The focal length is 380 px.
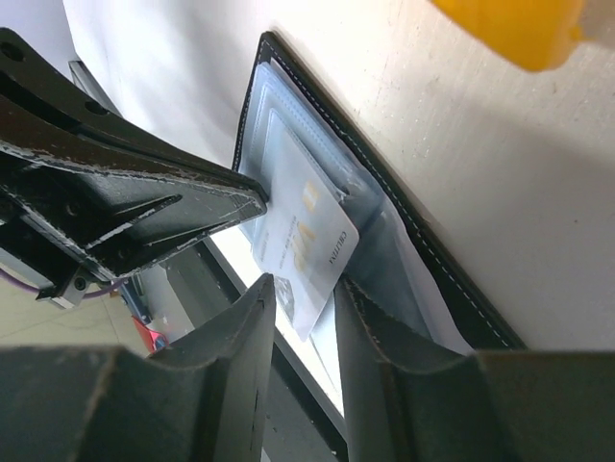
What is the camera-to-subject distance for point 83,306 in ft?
8.944

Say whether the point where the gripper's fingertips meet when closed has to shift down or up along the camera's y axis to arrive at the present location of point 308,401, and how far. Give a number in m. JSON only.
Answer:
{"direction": "down", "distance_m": 0.090}

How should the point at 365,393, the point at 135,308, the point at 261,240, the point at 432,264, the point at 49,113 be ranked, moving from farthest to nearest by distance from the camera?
the point at 135,308 → the point at 261,240 → the point at 49,113 → the point at 432,264 → the point at 365,393

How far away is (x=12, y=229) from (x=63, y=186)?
2.8cm

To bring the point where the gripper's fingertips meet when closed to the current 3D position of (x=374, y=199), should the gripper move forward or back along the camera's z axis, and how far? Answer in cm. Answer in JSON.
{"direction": "back", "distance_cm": 2.8}

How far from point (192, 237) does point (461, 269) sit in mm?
120

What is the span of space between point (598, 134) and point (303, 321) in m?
0.142

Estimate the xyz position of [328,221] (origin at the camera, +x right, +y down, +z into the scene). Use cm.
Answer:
(0.7, -0.5, 13.8)

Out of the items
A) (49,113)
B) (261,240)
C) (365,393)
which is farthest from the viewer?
(261,240)

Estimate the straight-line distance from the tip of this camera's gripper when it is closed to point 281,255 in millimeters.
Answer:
34

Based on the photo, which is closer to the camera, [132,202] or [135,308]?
[132,202]

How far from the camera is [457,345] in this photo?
4.46 inches

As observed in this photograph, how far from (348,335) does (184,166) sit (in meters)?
0.106

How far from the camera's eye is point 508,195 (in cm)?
9.1

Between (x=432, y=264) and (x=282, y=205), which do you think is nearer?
(x=432, y=264)

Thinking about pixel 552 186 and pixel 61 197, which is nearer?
pixel 552 186

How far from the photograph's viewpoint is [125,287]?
67.3 cm

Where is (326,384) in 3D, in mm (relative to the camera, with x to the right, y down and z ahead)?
(10, 82, 207)

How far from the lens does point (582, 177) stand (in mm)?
78

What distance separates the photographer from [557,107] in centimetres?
7.7

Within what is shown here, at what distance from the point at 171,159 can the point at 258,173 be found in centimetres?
3.9

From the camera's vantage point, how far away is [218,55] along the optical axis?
190mm

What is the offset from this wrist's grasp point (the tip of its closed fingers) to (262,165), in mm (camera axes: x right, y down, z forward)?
(-19, -49, 20)

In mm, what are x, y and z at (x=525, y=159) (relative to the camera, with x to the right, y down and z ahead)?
(50, -18, 86)

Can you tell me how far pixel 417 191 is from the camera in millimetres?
114

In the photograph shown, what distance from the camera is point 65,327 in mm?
2592
